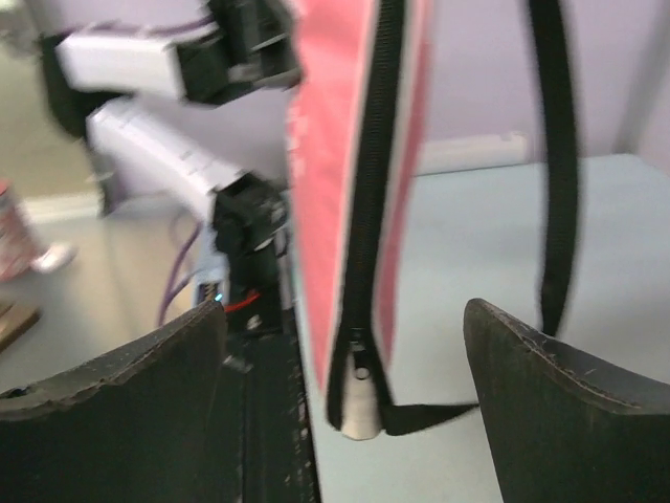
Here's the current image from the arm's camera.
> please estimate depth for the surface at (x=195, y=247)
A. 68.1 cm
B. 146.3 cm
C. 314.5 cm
A.
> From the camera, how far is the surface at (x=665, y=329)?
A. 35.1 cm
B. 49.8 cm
B.
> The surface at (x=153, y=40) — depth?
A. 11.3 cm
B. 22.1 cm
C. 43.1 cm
C.
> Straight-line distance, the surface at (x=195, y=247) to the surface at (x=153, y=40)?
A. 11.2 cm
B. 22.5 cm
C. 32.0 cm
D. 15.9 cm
C.
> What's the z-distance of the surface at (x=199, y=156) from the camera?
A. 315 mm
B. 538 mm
B.
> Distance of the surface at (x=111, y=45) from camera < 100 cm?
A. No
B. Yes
B.
